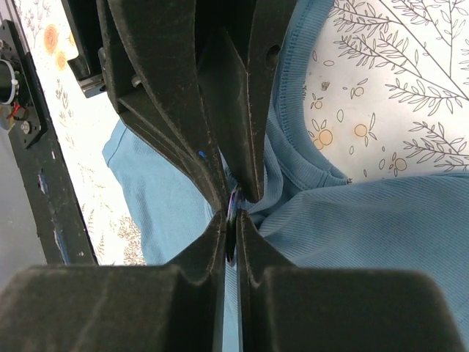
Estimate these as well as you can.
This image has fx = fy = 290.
Does the end effector need a leftward or rightward shift to align with the soft teal-blue T-shirt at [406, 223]? Format: JSON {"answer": "right"}
In gripper-forward terms, how far away is the soft teal-blue T-shirt from the tips in millimetres? Format: JSON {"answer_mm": 17}
